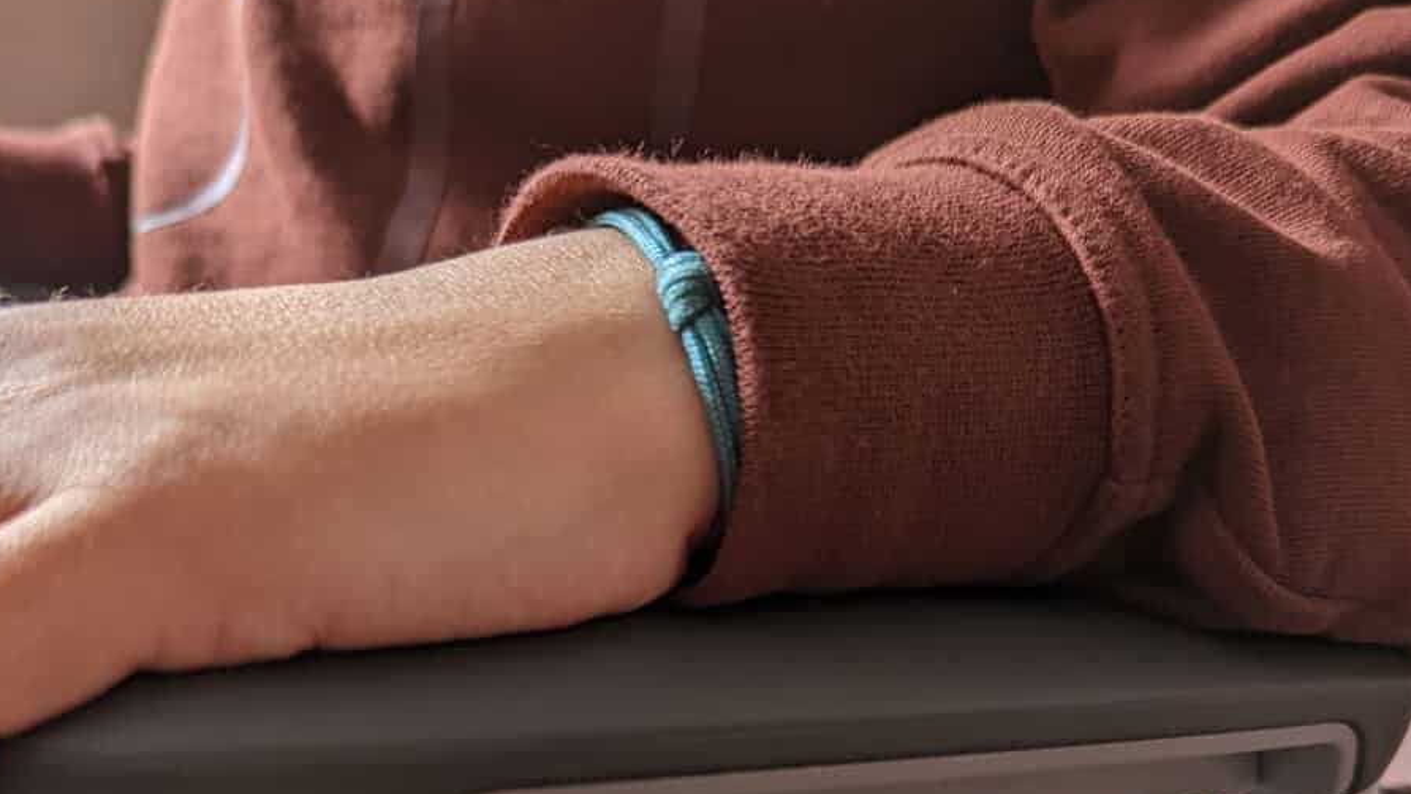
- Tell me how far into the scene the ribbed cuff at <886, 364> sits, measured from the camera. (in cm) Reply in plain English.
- The ribbed cuff at <886, 364> appears at a camera distance of 42.3 cm.
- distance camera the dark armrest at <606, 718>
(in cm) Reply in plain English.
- The distance between the lens and the dark armrest at <606, 718> is 37.2 cm.
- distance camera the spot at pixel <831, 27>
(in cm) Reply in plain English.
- The distance between the lens and the spot at pixel <831, 27> is 61.9 cm.
